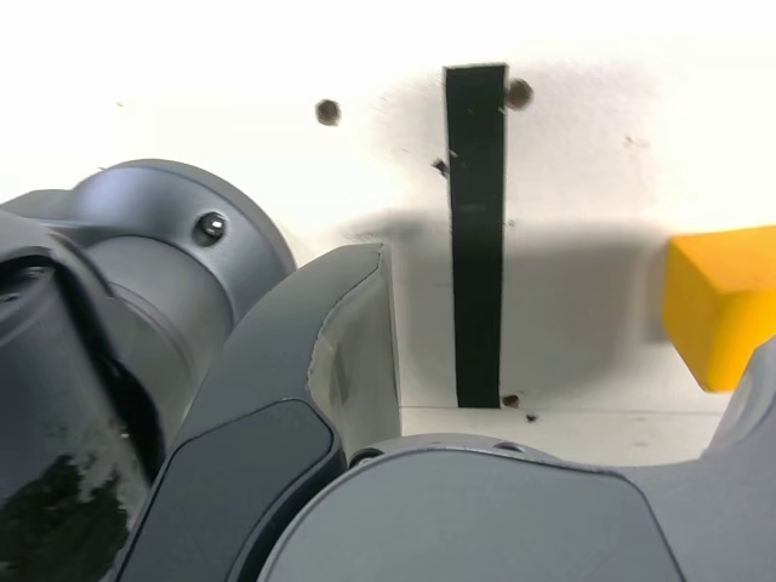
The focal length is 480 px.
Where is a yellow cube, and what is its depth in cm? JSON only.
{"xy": [722, 304], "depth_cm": 14.0}
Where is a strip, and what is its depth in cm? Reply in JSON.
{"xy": [475, 232], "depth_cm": 18.0}
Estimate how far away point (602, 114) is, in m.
0.153
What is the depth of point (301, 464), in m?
0.066
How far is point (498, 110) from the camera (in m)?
0.157
